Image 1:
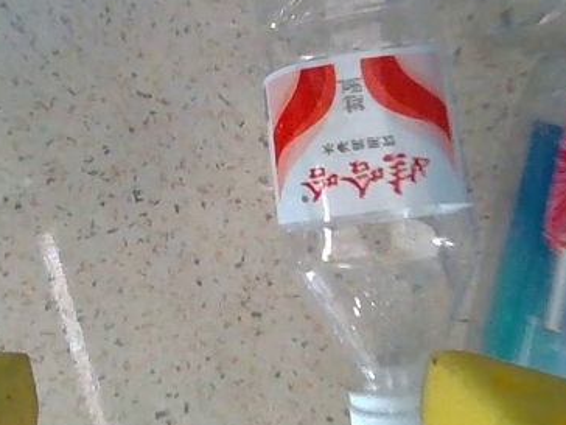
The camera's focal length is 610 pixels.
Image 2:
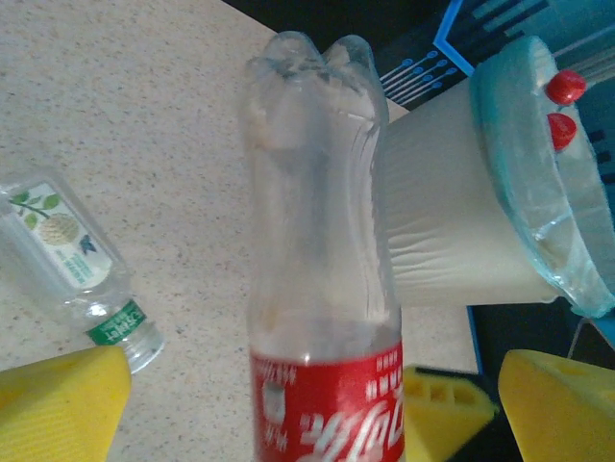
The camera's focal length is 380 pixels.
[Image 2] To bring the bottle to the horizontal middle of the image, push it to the right.
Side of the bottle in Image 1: right.
